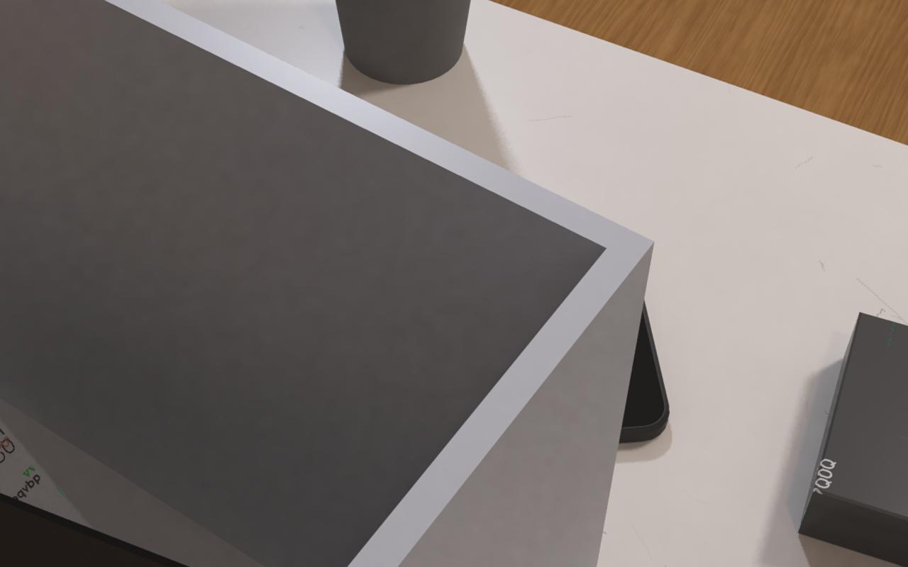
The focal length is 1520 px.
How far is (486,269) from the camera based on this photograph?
30.4 cm

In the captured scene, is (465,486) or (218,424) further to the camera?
(218,424)

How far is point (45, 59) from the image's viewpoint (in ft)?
1.15

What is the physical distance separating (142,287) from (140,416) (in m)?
0.07

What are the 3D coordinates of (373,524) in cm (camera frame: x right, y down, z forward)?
(-2.2, 6.5, 41.2)

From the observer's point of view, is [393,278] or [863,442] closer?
[393,278]

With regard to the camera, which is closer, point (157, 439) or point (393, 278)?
point (393, 278)

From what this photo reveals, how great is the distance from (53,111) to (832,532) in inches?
10.85

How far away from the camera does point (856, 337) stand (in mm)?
511

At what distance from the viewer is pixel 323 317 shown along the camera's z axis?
35.4cm

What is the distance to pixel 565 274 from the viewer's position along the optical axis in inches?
11.41

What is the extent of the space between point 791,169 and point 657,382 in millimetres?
127

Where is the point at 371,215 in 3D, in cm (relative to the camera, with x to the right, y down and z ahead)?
(-1.7, -1.4, 31.5)

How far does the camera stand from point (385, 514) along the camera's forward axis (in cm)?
40.4

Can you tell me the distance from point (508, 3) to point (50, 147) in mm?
1371

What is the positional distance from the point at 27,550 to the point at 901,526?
27.0 cm

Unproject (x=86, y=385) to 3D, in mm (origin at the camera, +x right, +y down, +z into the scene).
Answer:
(-112, 31, 465)

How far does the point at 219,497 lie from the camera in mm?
463

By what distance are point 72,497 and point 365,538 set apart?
4.85 inches

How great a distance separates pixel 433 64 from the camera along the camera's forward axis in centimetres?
62.1

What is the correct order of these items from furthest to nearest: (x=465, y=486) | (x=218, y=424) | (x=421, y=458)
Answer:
1. (x=218, y=424)
2. (x=421, y=458)
3. (x=465, y=486)

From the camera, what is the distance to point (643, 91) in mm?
627

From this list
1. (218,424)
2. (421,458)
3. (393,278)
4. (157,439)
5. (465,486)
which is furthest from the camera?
(157,439)
